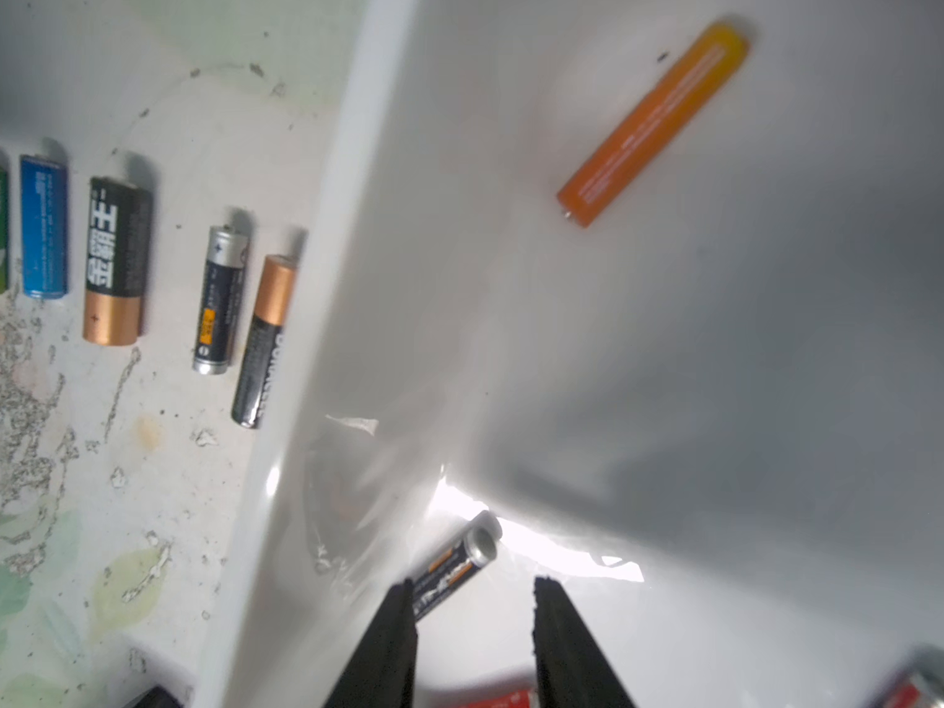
Looking at the wrist camera feed, what's the up/down separation between the dark blue battery at (43, 175) and the gripper's pointing line? Answer in cm.
up by 7.7 centimetres

Along the approach direction, how far is the dark blue battery at (43, 175) past the fingertips? Answer in cm.
about 8.7 centimetres

Estimate how far the dark blue battery at (43, 175) sits to the left or right of the gripper tips. Answer in cm.
left by 14.2 centimetres

